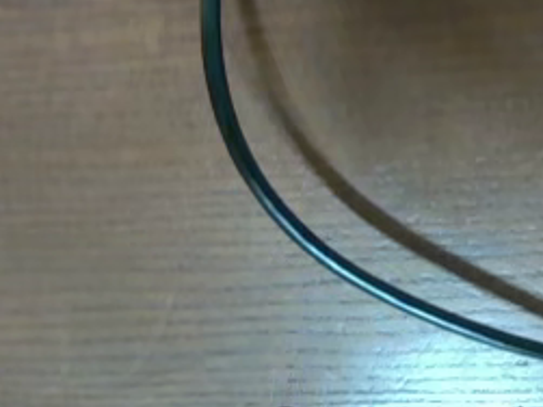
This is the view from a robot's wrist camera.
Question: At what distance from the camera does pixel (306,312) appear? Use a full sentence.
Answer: The estimated depth of pixel (306,312) from the camera is 19.3 centimeters.

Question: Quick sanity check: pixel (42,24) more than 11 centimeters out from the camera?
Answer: yes

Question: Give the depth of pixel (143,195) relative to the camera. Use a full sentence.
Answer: The depth of pixel (143,195) is 20.0 centimeters.

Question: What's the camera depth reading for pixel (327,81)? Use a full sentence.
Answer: The depth at pixel (327,81) is 18.4 centimeters.

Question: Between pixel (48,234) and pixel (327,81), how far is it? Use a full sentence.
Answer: As the crow flies, pixel (327,81) to pixel (48,234) is 8.8 centimeters.

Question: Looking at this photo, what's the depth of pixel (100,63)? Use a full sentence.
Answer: The distance between the lens and pixel (100,63) is 19.8 centimeters.

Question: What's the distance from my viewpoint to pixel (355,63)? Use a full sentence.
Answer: Pixel (355,63) appears at a camera distance of 18.2 centimeters.

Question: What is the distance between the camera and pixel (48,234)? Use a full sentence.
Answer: Pixel (48,234) is at a depth of 20.7 centimeters.

